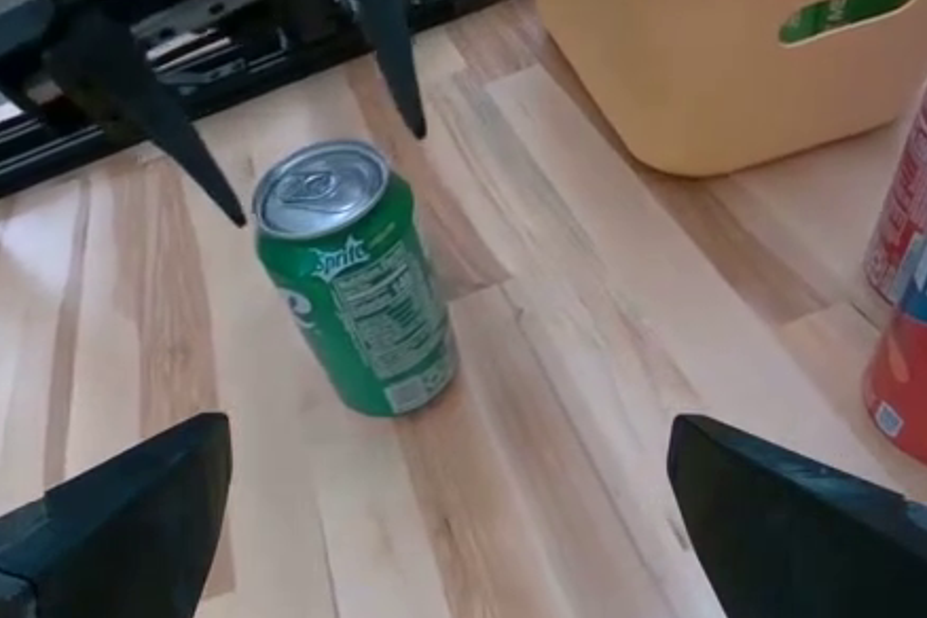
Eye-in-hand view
[INFO] gripper lateral delta to the orange bin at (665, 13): 10.6 centimetres to the right
[INFO] wrist-cam vertical offset from the tool axis to the orange bin: 7.9 centimetres up
[INFO] forward reach from the gripper tips to the orange bin: 22.4 centimetres
[INFO] L/R of the green can at (337, 231) w.r.t. gripper: left
[INFO] forward gripper travel left to the green can at (337, 231): 15.2 centimetres
